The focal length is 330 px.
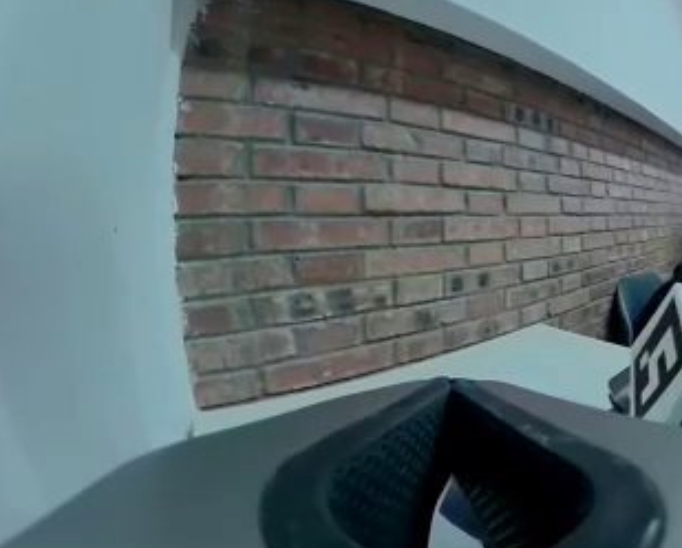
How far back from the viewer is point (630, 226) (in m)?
0.985

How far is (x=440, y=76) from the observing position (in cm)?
60.9

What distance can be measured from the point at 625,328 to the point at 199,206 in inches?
51.12

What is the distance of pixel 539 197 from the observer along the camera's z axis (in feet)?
2.499

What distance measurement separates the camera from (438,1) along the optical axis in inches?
17.13

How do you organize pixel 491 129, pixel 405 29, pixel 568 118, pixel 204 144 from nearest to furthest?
pixel 204 144 < pixel 405 29 < pixel 491 129 < pixel 568 118

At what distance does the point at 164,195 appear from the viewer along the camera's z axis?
467mm

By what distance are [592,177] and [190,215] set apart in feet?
3.643

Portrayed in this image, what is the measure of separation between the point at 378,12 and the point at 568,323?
100.1cm

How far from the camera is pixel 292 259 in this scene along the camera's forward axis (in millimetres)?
569

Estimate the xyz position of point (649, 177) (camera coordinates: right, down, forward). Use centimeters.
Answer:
(135.0, -39.9, 102.5)

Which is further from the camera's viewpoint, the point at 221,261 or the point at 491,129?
the point at 491,129

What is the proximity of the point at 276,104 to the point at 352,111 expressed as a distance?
0.133 m

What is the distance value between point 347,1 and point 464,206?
0.487 meters

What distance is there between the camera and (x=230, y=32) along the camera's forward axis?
0.476 metres

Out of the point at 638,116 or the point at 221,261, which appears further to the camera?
the point at 638,116

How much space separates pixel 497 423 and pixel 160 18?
20.79 inches

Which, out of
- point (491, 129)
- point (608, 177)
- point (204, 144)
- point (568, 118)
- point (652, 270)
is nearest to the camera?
point (204, 144)

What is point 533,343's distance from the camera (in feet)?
2.301

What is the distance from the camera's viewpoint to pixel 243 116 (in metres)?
0.510

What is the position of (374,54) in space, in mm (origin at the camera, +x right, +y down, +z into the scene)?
(43, -415, 556)

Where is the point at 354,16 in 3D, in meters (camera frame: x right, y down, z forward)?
(-0.003, -0.479, 0.529)

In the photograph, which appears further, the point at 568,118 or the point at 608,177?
the point at 608,177
